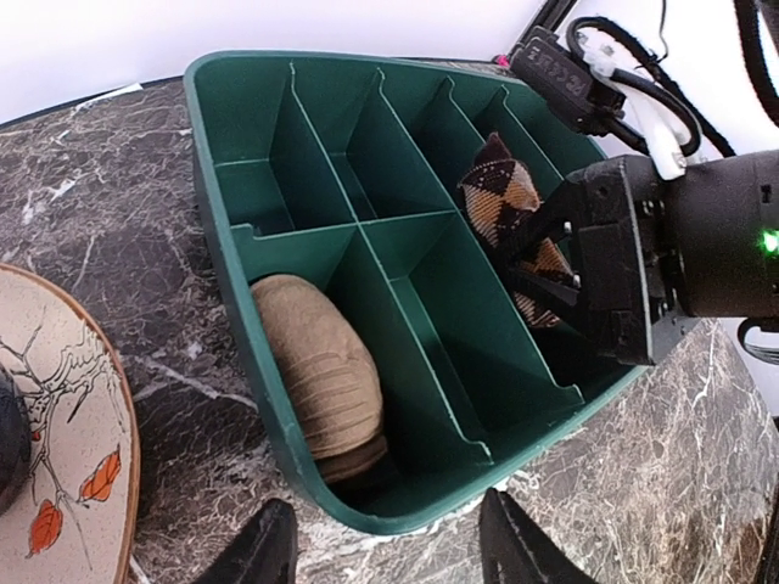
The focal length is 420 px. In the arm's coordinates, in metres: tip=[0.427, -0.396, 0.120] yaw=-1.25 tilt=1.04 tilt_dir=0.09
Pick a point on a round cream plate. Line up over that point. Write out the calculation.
Round cream plate: pixel (60, 400)
Spot straight below the gripper: (364, 517)
Gap right in the picture ≈ -0.121 m
Gap up in the picture ≈ 0.034 m
Picture right, in the arm's axes = (cos(yaw), sin(yaw)) = (cos(-1.25), sin(-1.25)) = (0.315, -0.949)
Picture up, in the arm's axes = (-sin(yaw), cos(yaw)) = (0.949, 0.315)
Move = gap right * picture right + gap up * picture up = -0.121 * (0.315, -0.949) + 0.034 * (0.949, 0.315) = (-0.006, 0.126) m
New position = tip + move = (0.427, -0.396) + (-0.006, 0.126) = (0.421, -0.270) m
Length of the move = sqrt((-0.006)^2 + 0.126^2) = 0.126 m
Lined up before the move (within 0.02 m)? 0.126 >= 0.02, so no
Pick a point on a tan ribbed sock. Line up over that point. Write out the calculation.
Tan ribbed sock: pixel (320, 371)
Spot straight below the gripper: (364, 517)
Gap right in the picture ≈ -0.009 m
Gap up in the picture ≈ 0.057 m
Picture right, in the arm's axes = (cos(yaw), sin(yaw)) = (cos(-1.25), sin(-1.25)) = (0.315, -0.949)
Picture up, in the arm's axes = (-sin(yaw), cos(yaw)) = (0.949, 0.315)
Move = gap right * picture right + gap up * picture up = -0.009 * (0.315, -0.949) + 0.057 * (0.949, 0.315) = (0.051, 0.026) m
New position = tip + move = (0.427, -0.396) + (0.051, 0.026) = (0.478, -0.370) m
Length of the move = sqrt(0.051^2 + 0.026^2) = 0.057 m
Lined up before the move (within 0.02 m)? 0.057 >= 0.02, so no
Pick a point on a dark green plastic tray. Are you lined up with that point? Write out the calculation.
Dark green plastic tray: pixel (224, 122)
Spot straight below the gripper: (364, 517)
Gap right in the picture ≈ -0.080 m
Gap up in the picture ≈ 0.201 m
Picture right, in the arm's axes = (cos(yaw), sin(yaw)) = (cos(-1.25), sin(-1.25)) = (0.315, -0.949)
Picture up, in the arm's axes = (-sin(yaw), cos(yaw)) = (0.949, 0.315)
Move = gap right * picture right + gap up * picture up = -0.080 * (0.315, -0.949) + 0.201 * (0.949, 0.315) = (0.166, 0.139) m
New position = tip + move = (0.427, -0.396) + (0.166, 0.139) = (0.593, -0.257) m
Length of the move = sqrt(0.166^2 + 0.139^2) = 0.217 m
Lined up (within 0.02 m)? 0.217 >= 0.02, so no
